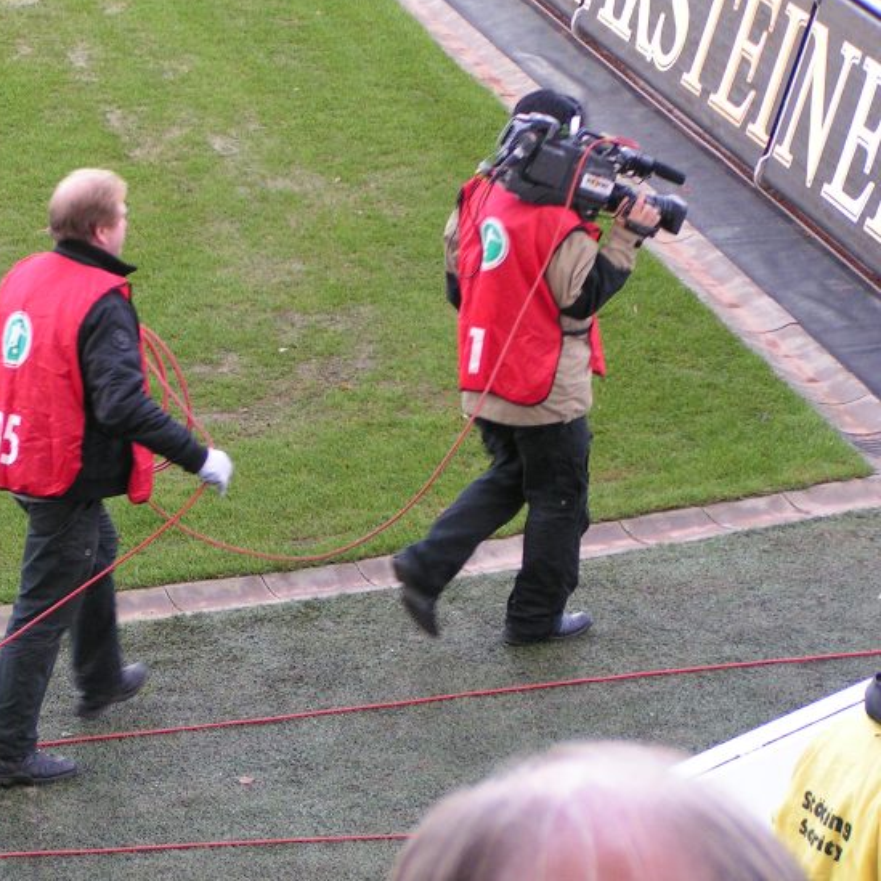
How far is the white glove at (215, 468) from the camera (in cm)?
1214.1
